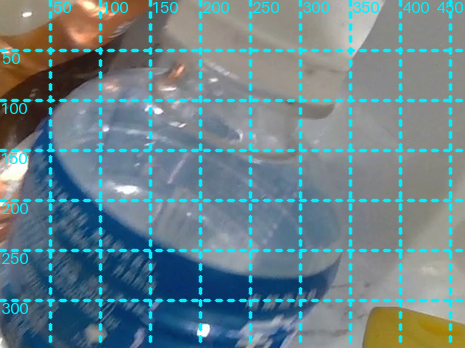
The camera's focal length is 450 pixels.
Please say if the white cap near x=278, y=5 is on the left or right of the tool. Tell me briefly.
My answer: right.
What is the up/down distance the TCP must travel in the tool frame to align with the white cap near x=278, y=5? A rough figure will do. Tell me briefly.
Should be 0.06 m up.
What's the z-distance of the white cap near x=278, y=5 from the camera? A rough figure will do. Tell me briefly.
Estimated at 0.06 m.
